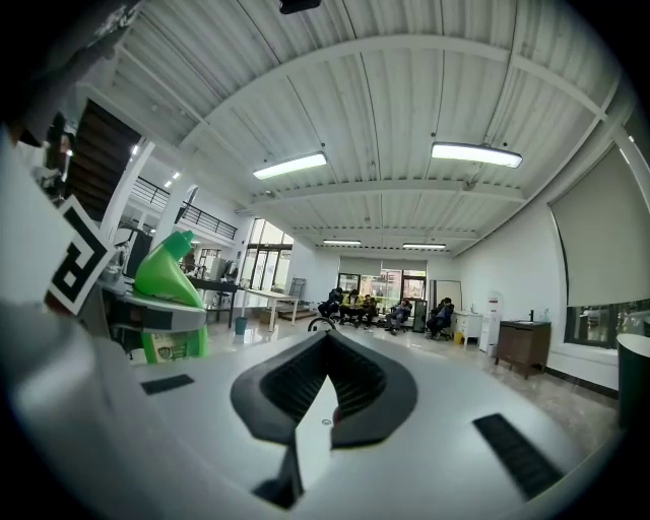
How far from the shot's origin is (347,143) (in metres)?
1.750

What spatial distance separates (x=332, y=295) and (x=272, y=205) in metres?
3.309

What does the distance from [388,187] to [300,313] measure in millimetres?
4410

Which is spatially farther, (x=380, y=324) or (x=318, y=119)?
(x=380, y=324)

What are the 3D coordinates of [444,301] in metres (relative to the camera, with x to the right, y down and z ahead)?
(3.371, 1.274, 3.682)

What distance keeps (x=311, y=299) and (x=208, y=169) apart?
5.159 m

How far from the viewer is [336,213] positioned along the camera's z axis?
3653 millimetres

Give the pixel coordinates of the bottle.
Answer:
(168, 275)

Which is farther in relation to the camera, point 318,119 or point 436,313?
point 436,313

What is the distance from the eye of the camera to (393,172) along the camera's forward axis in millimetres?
2071

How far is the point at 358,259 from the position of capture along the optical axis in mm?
5680

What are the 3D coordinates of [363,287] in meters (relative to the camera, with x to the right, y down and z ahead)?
(1.329, 1.139, 5.446)

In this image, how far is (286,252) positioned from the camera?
6.130m

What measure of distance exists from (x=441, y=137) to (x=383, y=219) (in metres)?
2.311

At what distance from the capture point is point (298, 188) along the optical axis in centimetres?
286.2

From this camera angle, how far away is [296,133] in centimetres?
167.1

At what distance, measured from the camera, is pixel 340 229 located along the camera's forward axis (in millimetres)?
4494
